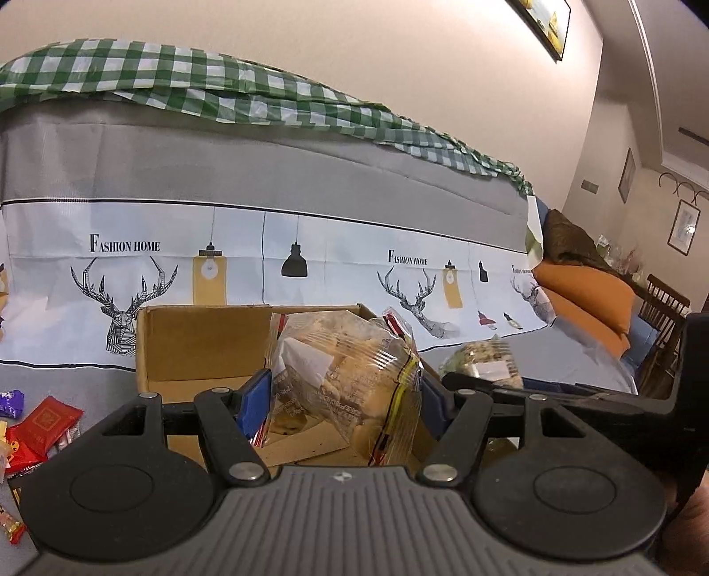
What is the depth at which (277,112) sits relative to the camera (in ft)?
1.734

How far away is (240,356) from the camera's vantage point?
37.1 cm

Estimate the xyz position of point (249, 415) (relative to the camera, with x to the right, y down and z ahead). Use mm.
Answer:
(-32, 40, 103)

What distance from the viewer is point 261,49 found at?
57.0 centimetres

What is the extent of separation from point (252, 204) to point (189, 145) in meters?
0.160

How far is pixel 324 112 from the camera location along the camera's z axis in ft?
1.911

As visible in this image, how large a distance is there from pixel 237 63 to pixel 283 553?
0.678 metres

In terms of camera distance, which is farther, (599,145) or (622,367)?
(599,145)

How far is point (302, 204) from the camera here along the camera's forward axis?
0.623m

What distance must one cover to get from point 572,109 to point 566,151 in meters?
0.273

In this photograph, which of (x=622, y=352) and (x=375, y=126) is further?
(x=622, y=352)

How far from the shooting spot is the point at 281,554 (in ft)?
0.129

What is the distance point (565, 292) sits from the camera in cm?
108.7

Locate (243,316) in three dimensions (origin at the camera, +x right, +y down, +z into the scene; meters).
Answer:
(-0.110, 0.021, 0.345)

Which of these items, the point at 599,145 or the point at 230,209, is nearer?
the point at 230,209

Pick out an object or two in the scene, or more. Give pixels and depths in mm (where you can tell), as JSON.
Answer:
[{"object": "cardboard box", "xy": [200, 341], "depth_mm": 332}, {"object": "clear biscuit bag", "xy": [346, 381]}]

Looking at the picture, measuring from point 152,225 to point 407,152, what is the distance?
584mm

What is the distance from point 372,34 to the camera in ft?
2.206
